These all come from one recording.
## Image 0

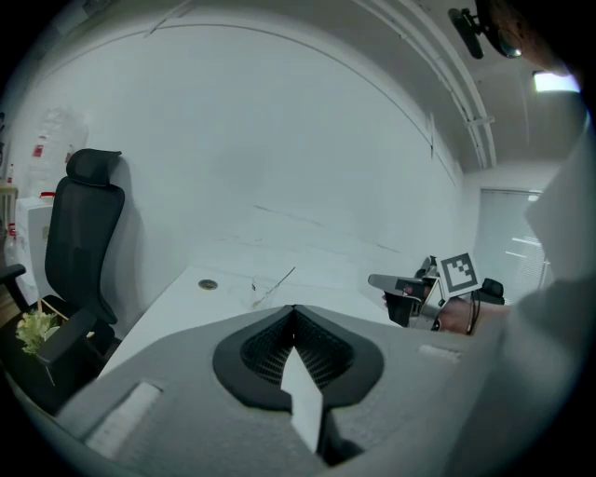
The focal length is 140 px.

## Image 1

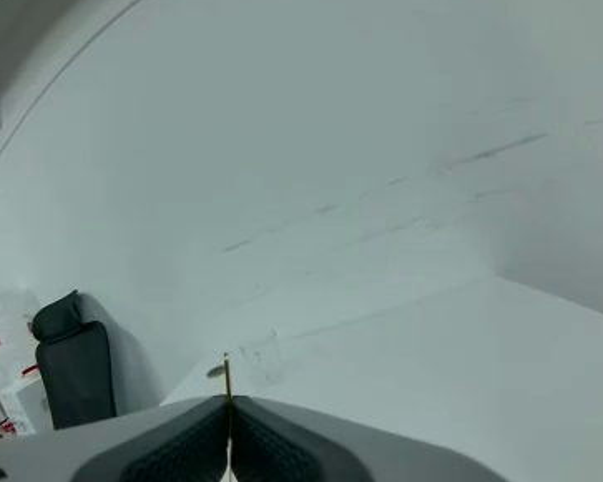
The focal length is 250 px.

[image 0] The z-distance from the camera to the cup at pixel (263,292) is 0.37 metres.
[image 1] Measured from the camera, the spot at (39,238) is 0.79 metres away.
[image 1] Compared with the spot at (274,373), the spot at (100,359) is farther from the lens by 0.17 metres.
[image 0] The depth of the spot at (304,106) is 0.54 metres.
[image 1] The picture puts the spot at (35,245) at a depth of 0.79 metres.
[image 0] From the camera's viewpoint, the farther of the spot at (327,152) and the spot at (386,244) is the spot at (386,244).
